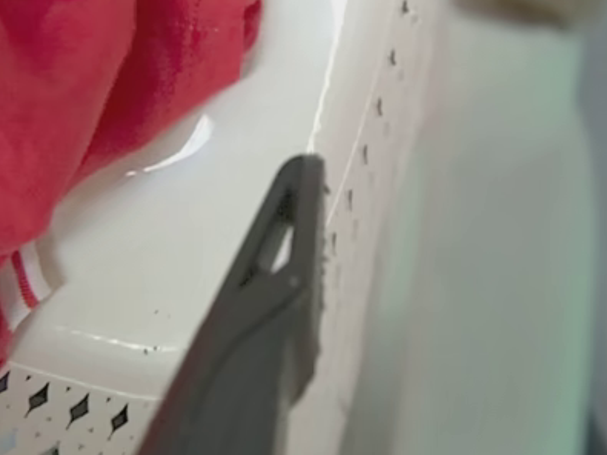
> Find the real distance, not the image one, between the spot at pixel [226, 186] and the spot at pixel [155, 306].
60 mm
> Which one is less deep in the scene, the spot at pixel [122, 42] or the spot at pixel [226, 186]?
the spot at pixel [122, 42]
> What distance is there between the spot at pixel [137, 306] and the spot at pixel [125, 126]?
80 mm
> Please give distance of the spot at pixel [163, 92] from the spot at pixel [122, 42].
32 mm
